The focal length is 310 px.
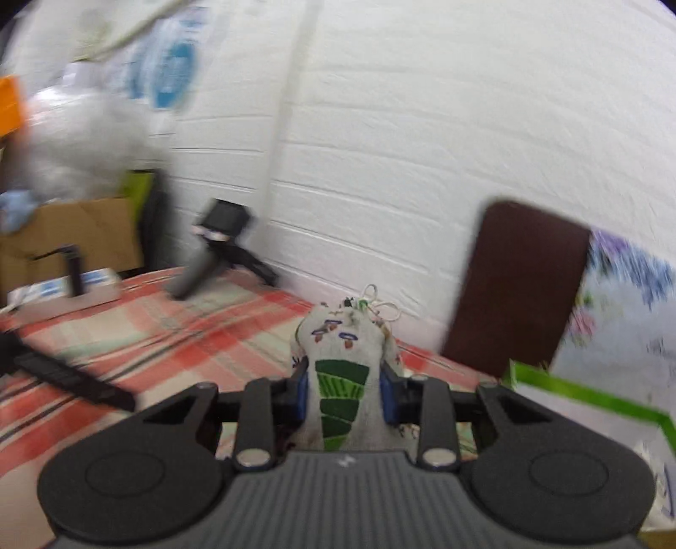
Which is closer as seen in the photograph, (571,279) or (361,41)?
(571,279)

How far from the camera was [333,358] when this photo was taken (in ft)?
0.400

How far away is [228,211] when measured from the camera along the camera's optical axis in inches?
18.30

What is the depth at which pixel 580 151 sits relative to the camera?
0.318 m

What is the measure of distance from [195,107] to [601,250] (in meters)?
0.851

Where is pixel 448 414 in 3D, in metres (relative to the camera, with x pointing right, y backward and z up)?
(0.027, -0.074, -0.032)

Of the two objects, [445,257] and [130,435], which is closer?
[130,435]

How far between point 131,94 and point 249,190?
69.3 cm

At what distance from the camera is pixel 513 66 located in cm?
32.7

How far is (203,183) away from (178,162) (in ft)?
0.415

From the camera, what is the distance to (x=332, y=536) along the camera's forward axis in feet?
0.120

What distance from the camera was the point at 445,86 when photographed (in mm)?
383

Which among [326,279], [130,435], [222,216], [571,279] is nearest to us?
[130,435]

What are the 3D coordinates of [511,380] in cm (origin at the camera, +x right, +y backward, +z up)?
(16.5, -27.1, -8.8)

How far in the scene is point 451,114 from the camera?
0.392 metres

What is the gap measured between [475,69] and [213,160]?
0.543 meters

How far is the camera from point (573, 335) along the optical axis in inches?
13.80
